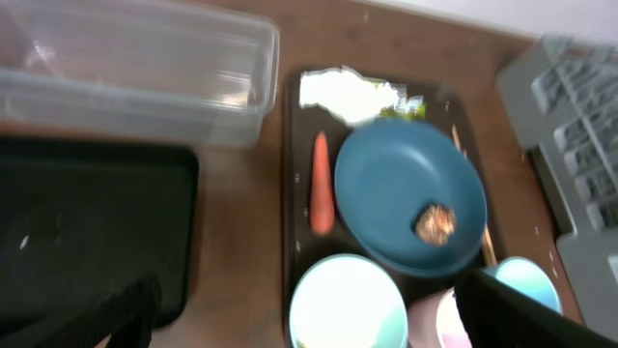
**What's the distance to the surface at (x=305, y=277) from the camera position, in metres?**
around 0.305 m

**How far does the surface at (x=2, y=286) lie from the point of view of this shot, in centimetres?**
around 28.5 cm

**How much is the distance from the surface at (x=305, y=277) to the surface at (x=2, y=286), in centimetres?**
around 27.8 cm

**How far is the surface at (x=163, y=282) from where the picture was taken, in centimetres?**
around 31.7 cm

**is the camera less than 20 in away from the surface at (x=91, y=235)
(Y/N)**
Y

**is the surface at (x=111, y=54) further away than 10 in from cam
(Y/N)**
Y

